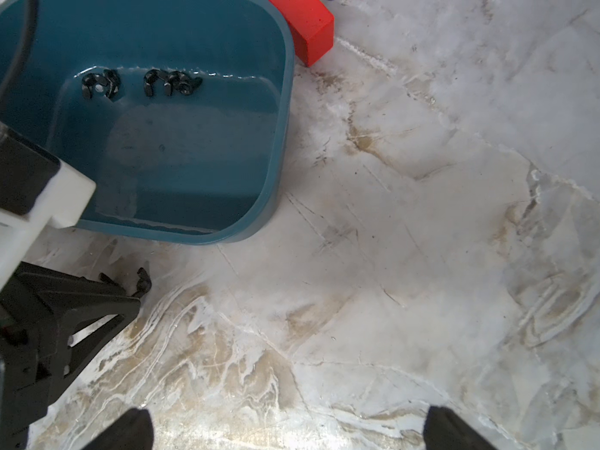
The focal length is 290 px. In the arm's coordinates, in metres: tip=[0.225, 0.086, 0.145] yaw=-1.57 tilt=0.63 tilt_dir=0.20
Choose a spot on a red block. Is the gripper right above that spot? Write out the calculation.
Red block: pixel (309, 18)
Going straight down, the gripper lands at: (316, 354)
Gap right in the picture: about -0.001 m
Gap up in the picture: about 0.241 m
Picture right, in the arm's axes = (cos(yaw), sin(yaw)) = (cos(-1.57), sin(-1.57)) = (0.001, -1.000)
Picture up, in the arm's axes = (-sin(yaw), cos(yaw)) = (1.000, 0.001)
Move = gap right * picture right + gap up * picture up = -0.001 * (0.001, -1.000) + 0.241 * (1.000, 0.001) = (0.241, 0.001) m
Target = tip + move = (0.225, 0.086) + (0.241, 0.001) = (0.466, 0.087) m
Distance to move = sqrt(0.241^2 + 0.001^2) = 0.241 m
Lined up (within 0.02 m)? 0.241 >= 0.02, so no
